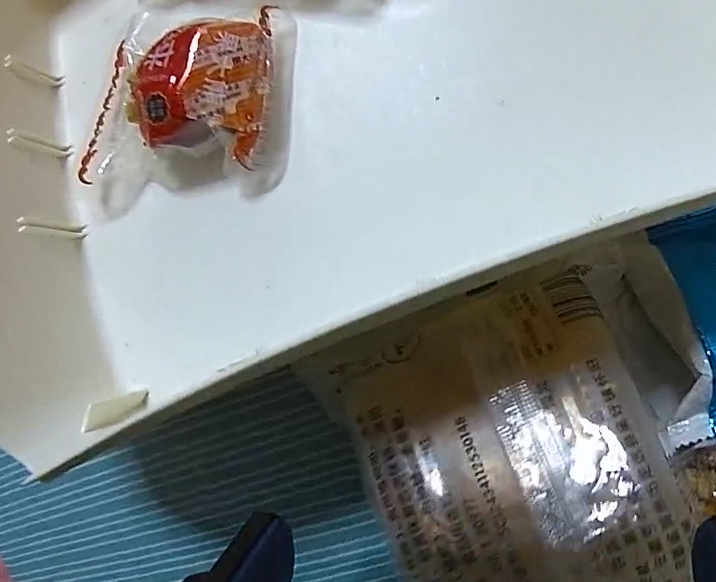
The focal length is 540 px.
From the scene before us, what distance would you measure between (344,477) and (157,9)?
22.7 centimetres

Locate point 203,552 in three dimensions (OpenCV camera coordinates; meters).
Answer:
(-0.071, 0.106, 0.205)

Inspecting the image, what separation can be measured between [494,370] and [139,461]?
15.7 cm

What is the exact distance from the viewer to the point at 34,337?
0.166 metres

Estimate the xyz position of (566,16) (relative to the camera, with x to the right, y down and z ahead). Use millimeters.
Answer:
(73, -111, 181)

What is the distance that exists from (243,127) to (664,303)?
0.157 m

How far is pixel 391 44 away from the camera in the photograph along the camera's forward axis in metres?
0.199

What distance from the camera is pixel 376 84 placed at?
19.9 centimetres

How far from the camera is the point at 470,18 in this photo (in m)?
0.192

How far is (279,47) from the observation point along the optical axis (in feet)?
0.677

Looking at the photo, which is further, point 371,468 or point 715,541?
point 371,468

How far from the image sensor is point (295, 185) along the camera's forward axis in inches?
8.02

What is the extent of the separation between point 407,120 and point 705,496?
0.167 meters

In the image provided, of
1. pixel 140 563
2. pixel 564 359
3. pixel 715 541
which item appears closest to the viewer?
pixel 715 541

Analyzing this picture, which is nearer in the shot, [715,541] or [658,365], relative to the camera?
[715,541]

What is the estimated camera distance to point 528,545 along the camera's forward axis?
13.1 cm

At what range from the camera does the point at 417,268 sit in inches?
7.59

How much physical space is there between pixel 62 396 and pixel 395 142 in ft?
0.491

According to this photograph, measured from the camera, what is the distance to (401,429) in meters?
0.148

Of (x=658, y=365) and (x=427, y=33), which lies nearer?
(x=658, y=365)

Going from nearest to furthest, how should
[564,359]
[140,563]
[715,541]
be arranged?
1. [715,541]
2. [564,359]
3. [140,563]

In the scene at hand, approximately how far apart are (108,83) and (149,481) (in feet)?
0.581

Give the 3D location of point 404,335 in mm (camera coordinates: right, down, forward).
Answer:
(13, 12, 150)
